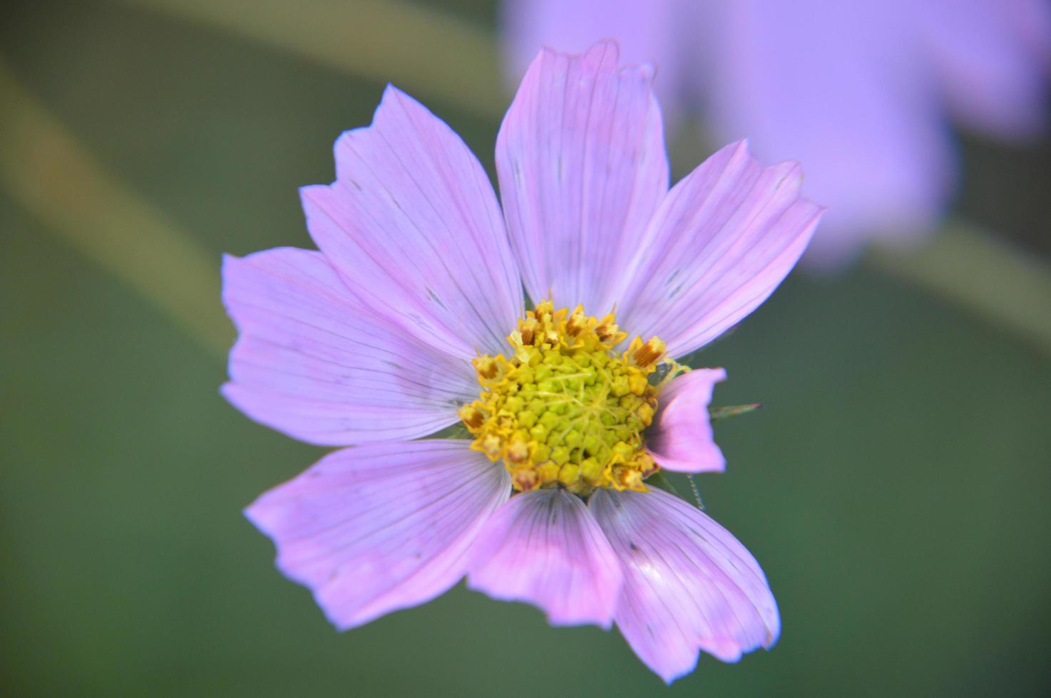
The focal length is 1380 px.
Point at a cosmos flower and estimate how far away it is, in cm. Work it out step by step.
Pixel: (517, 369)
Endpoints: (485, 589), (559, 53)
Size in pixels = sqrt((559 - 485)^2 + (589 - 53)^2) = 541 px
Real size: about 4.3 cm
Depth = focal length * real size / size in pixels = 1380 * 4.3 / 541 = 11.0 cm
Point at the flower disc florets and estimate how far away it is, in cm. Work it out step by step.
Pixel: (567, 404)
Endpoints: (461, 409), (655, 410)
Size in pixels = sqrt((655 - 461)^2 + (410 - 409)^2) = 194 px
Real size: about 1.6 cm
Depth = focal length * real size / size in pixels = 1380 * 1.6 / 194 = 11.4 cm
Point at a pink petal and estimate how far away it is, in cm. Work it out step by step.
Pixel: (580, 172)
Endpoints: (570, 307), (595, 44)
Size in pixels = sqrt((595 - 570)^2 + (307 - 44)^2) = 264 px
Real size: about 2.2 cm
Depth = focal length * real size / size in pixels = 1380 * 2.2 / 264 = 11.5 cm
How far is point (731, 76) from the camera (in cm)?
12.9
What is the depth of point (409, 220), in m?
0.111
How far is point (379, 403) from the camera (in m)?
0.110
